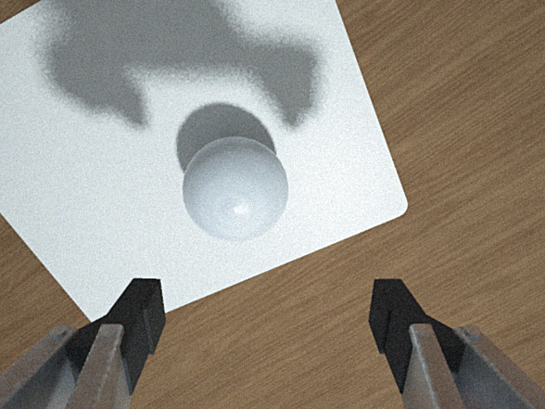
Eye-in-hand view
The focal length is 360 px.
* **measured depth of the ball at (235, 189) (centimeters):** 20
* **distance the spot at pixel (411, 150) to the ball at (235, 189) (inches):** 5
